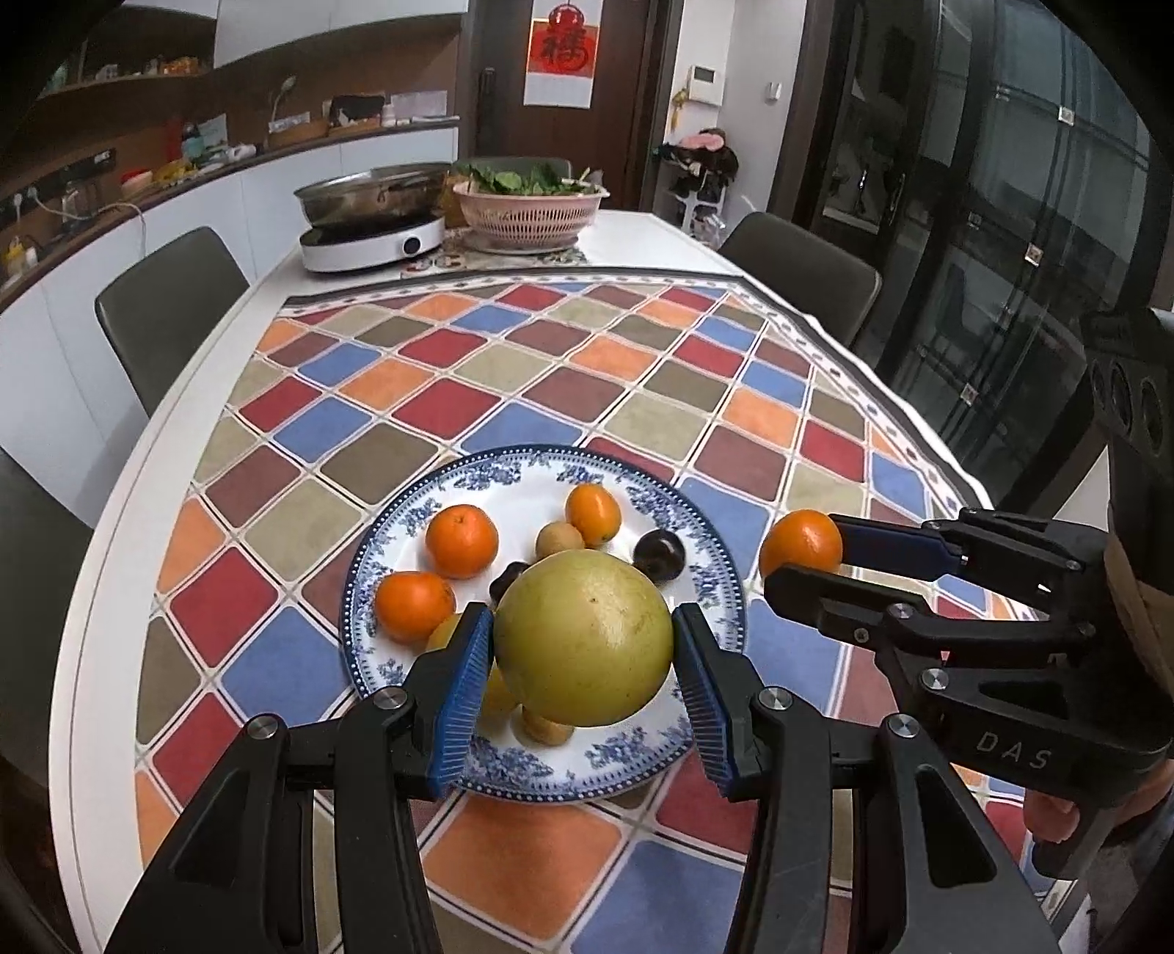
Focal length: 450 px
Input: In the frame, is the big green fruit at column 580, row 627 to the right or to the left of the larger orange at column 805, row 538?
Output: left
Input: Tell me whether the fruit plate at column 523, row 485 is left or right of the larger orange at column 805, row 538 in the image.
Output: left
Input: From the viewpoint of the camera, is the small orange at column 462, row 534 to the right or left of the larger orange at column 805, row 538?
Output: left
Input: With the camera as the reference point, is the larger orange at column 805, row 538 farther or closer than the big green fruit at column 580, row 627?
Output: farther
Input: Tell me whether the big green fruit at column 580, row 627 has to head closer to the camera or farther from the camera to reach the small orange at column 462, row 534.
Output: farther
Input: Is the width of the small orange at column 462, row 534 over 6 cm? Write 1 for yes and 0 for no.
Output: 0
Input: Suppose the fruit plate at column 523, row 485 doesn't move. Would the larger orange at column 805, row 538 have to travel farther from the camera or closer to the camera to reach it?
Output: farther
